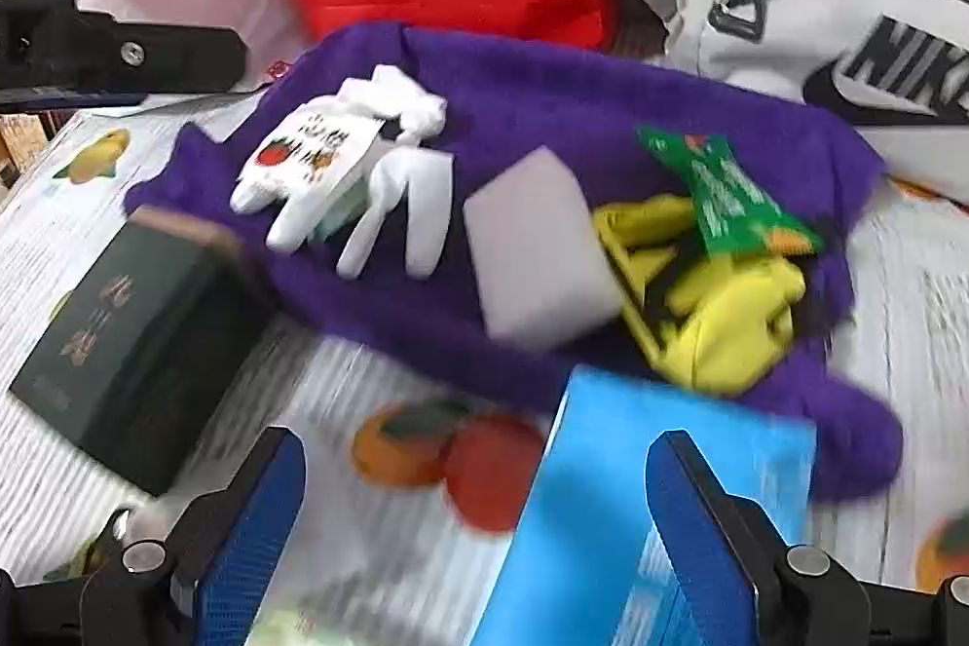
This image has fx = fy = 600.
1. Nudge the green sachet seen at x=742, y=220 a little rightward in the picture: are the white sponge block seen at x=541, y=273 and the green sachet seen at x=742, y=220 then closer together or further apart?
further apart
2. Would a robot that believes the green sachet seen at x=742, y=220 is further left than the white sponge block seen at x=541, y=273 in this view be mistaken?
yes
